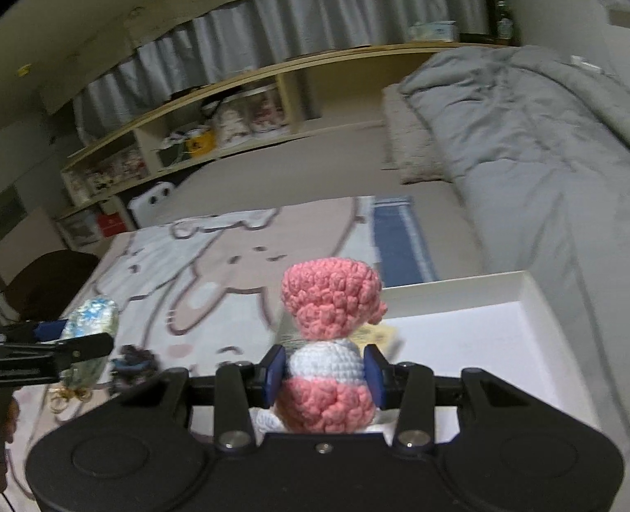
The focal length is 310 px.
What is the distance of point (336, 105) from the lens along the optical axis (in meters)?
1.222

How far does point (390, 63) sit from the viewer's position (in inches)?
41.99

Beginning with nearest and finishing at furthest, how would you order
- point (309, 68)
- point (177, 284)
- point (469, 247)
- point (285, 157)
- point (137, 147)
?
point (469, 247)
point (177, 284)
point (285, 157)
point (309, 68)
point (137, 147)

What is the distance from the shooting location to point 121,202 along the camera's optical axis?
4.507ft

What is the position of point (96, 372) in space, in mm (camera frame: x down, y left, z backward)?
(82, 163, -171)

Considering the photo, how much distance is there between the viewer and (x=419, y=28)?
875 millimetres

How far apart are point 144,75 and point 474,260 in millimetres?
1710

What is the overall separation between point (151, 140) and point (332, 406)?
147.5cm

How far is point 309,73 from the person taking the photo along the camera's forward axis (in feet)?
3.780

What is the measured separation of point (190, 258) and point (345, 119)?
2.797ft

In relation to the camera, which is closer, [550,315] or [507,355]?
[550,315]

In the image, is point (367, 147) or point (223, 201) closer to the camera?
point (223, 201)

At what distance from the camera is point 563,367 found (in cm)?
21.3

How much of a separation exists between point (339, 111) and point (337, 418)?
4.355 ft

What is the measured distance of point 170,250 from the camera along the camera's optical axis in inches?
25.59

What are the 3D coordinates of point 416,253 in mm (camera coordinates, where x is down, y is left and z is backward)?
(-5, -160, -464)

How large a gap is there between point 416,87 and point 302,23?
779mm

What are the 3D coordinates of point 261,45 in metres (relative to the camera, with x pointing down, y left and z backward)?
(-0.961, 0.252, -1.137)

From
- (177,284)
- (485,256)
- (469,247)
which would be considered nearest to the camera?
(485,256)

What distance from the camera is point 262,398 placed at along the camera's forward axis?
9.1cm

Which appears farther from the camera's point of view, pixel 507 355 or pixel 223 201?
pixel 223 201

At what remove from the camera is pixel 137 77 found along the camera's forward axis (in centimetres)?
123.3

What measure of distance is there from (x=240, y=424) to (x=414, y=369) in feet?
0.187
